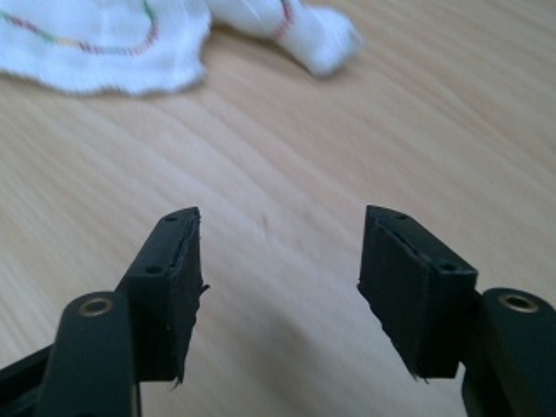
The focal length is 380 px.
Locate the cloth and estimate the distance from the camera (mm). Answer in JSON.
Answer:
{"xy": [99, 35], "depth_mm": 185}

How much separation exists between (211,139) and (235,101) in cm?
2.7

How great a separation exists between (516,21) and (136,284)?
0.959 ft

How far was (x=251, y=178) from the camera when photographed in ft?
0.525

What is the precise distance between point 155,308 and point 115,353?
0.052ft

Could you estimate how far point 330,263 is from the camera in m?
0.147

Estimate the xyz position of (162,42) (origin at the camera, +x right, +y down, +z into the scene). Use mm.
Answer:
(-60, -86, 191)

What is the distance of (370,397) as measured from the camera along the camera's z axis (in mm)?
126

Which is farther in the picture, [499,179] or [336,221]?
[499,179]

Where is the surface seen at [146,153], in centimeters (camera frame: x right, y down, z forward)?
(-5.6, -2.3, 15.7)

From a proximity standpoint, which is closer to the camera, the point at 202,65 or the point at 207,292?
the point at 207,292

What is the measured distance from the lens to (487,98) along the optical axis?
0.693 ft

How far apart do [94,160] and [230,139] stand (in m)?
0.058

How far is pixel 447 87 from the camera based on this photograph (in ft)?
0.690

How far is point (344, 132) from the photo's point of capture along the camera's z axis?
18.2 cm

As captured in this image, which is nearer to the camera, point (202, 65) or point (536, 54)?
point (202, 65)

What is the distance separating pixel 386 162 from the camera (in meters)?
0.177

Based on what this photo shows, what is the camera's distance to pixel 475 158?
7.38 inches
